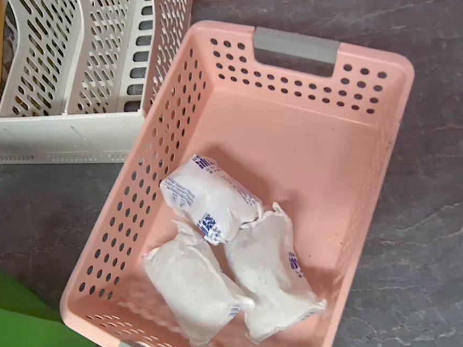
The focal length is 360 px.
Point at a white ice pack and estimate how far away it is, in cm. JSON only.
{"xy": [203, 195], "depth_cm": 33.9}
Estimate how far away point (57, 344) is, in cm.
31.1
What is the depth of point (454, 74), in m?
0.371
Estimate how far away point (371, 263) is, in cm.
33.5
